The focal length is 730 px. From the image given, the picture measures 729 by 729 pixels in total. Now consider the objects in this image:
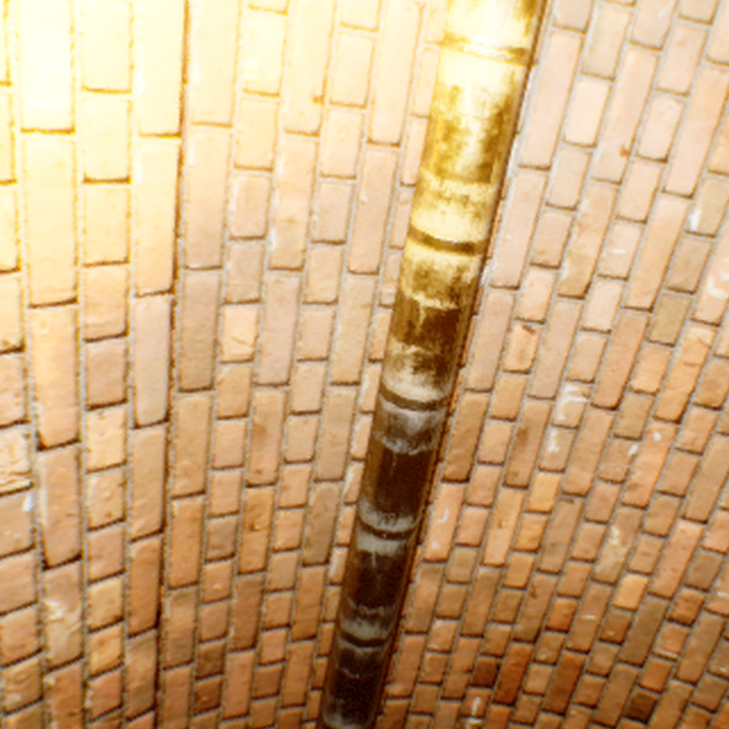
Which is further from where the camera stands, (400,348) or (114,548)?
(114,548)

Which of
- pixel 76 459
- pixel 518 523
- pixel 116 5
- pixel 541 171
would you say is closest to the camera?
pixel 116 5

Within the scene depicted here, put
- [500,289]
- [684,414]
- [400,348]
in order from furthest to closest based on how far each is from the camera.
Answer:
[684,414] → [500,289] → [400,348]

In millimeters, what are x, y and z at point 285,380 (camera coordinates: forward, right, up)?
(1869, -187, -36)

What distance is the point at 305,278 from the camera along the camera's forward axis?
1743 mm

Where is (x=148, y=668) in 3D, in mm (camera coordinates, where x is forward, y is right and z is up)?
(2025, -550, -796)

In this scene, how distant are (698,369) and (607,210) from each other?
1.75ft

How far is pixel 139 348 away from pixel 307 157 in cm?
54

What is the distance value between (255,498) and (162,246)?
0.82 metres

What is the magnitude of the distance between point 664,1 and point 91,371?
1.45 metres

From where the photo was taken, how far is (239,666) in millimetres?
2343

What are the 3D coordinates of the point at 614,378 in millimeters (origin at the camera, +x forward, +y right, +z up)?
(1960, 706, -36)

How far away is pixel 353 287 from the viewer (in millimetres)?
1788

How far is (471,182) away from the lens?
123cm

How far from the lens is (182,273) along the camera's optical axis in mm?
1636

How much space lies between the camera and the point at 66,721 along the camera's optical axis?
6.36ft

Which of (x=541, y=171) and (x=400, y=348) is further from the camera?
(x=541, y=171)

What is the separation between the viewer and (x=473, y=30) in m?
1.12

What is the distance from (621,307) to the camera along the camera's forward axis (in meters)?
1.86

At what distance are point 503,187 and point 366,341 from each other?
0.52 m

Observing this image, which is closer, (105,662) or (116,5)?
(116,5)

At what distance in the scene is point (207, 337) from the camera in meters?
1.74

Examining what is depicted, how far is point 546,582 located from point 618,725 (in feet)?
2.30
